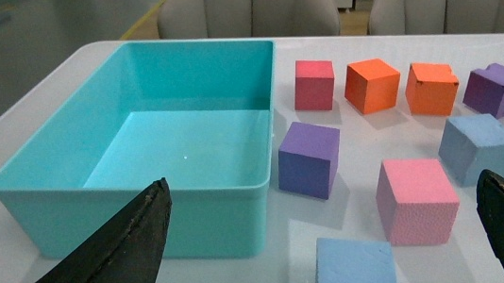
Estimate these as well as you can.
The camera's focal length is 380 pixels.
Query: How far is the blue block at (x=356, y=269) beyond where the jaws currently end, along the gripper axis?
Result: Approx. 0.105m.
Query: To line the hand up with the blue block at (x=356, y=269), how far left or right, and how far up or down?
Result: Right by 0.051m, then down by 0.191m.
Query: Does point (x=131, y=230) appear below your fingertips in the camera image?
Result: Yes.
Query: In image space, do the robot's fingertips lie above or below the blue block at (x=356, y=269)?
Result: Above.
